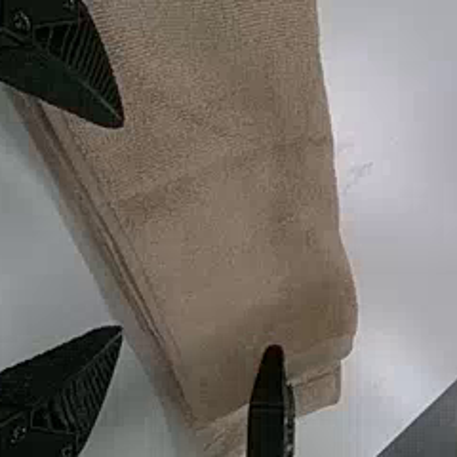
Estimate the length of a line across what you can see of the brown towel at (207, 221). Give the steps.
Physical span ≈ 18.6 cm
Endpoints: (77, 240), (337, 204)
Apparent span = √((337 - 77)² + (240 - 204)²) = 262 px
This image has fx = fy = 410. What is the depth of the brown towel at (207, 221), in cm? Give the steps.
Depth = focal length · physical span / apparent span = 410 · 18.6 / 262 = 29.1 cm
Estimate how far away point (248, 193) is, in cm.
28.4
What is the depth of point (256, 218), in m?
0.296
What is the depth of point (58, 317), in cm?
25.5
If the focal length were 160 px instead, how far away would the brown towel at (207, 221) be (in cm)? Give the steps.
Depth = focal length · physical span / apparent span = 160 · 18.6 / 262 = 11.4 cm
